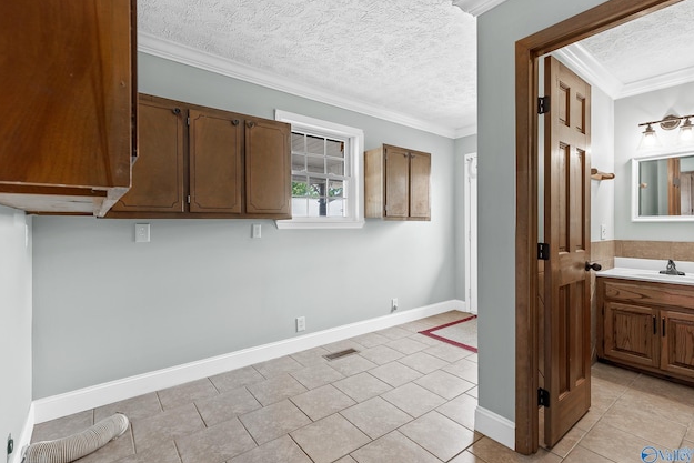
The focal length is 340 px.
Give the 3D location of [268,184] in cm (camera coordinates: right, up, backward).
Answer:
(-67, 40, -287)

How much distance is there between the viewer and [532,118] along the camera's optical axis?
1810 millimetres

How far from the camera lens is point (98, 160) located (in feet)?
1.86

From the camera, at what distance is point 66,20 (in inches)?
21.8

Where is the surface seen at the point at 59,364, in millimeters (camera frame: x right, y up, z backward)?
(-1966, -911, -2307)

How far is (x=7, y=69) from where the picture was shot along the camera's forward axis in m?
0.51

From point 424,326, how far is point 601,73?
316 cm

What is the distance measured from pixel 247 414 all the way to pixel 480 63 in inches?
108

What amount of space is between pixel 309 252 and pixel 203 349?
1.31 m

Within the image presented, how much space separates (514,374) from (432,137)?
11.8 feet

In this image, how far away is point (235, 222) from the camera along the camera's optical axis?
301 centimetres

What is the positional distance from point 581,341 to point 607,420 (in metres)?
0.53

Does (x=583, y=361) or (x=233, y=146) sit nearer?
(x=583, y=361)

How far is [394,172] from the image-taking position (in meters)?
3.85

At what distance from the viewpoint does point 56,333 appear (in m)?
2.30

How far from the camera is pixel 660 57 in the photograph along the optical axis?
2733mm

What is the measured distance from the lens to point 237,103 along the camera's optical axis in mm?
3032

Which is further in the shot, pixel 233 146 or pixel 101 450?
pixel 233 146

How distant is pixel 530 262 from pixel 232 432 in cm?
204

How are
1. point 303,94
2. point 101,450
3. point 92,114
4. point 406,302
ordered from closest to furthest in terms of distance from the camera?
point 92,114 → point 101,450 → point 303,94 → point 406,302

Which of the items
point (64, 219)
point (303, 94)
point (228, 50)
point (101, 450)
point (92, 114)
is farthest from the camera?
point (303, 94)

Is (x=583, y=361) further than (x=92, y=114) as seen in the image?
Yes

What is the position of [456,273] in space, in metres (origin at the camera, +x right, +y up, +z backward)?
(1.69, -0.65, -5.13)
